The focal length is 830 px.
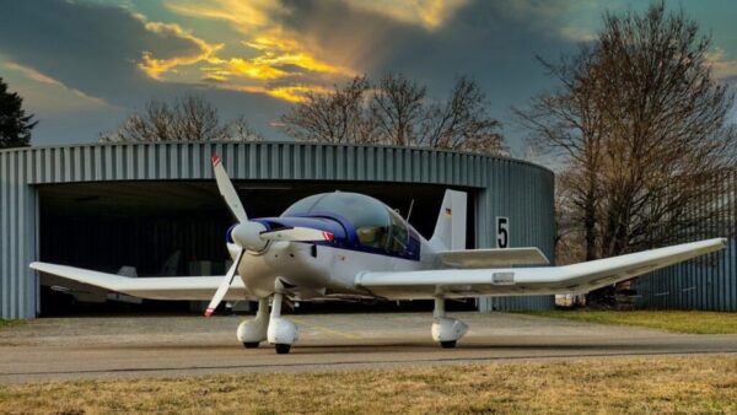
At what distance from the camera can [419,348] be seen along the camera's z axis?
12.4m

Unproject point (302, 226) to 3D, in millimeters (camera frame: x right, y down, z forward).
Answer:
(-867, 251, 10992)

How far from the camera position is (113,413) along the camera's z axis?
5.81 m

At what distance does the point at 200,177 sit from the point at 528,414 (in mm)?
19048

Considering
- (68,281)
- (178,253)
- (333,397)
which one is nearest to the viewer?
(333,397)

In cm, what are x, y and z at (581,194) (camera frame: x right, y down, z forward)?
(838, -51, 3275)

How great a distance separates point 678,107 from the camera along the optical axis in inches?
1230

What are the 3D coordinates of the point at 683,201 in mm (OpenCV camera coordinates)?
(11502, -202, 30406)

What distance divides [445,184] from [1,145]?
1994 inches

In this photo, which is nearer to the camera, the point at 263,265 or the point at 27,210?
the point at 263,265

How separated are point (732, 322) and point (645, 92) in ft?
42.6

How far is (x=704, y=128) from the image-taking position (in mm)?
30500

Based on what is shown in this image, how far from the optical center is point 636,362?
8.53 m

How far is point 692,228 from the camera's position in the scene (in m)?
31.5

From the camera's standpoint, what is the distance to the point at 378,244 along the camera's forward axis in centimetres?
1253

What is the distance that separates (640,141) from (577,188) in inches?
120

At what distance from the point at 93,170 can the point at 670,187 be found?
2014 cm

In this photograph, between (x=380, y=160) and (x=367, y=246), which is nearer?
(x=367, y=246)

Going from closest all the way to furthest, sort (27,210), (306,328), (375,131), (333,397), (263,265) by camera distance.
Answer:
(333,397) → (263,265) → (306,328) → (27,210) → (375,131)

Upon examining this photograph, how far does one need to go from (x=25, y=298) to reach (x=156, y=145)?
5712mm

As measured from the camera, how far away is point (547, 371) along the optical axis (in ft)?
25.5

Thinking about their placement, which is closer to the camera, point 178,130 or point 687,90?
point 687,90

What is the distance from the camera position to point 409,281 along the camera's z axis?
38.7 ft
